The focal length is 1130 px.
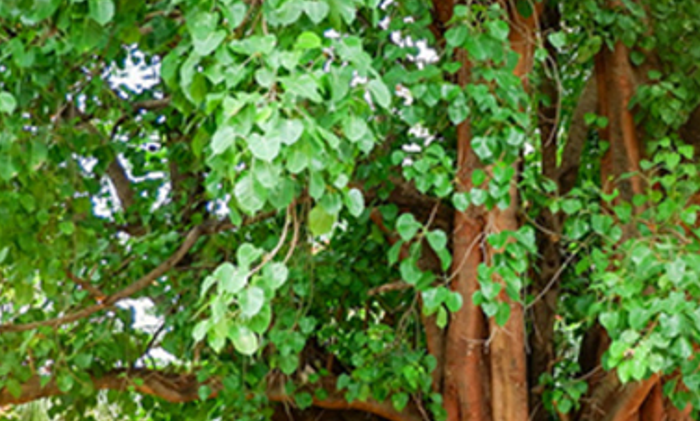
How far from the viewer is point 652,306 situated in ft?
14.5

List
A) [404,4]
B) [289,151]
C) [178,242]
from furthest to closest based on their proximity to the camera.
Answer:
[178,242] > [404,4] > [289,151]

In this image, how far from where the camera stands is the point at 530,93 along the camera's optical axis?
5.77 meters

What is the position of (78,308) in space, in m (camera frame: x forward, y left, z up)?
(6.17, 1.49, -0.54)

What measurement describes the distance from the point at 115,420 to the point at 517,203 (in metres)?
3.68

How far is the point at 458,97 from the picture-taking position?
4665 mm

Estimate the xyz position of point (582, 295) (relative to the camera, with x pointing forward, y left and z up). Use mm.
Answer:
(5863, -1218, -446)

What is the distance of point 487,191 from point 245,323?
1837 mm

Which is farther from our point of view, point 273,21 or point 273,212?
point 273,212

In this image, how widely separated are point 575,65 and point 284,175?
447 centimetres

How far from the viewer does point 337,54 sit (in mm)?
3199

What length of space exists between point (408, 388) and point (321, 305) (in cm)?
86

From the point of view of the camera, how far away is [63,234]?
551 centimetres

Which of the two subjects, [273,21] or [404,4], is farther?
[404,4]

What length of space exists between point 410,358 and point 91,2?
2.73m

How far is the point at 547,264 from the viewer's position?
6482mm

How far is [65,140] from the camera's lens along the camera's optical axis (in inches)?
203

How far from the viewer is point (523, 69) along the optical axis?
19.1 ft

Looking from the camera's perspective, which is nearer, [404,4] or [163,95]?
[404,4]

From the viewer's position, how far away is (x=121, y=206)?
7079 millimetres

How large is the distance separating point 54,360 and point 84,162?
1.28m

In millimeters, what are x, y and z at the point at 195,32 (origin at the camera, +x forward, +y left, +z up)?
(3136, 425, 488)

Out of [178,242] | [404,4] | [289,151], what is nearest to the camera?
[289,151]
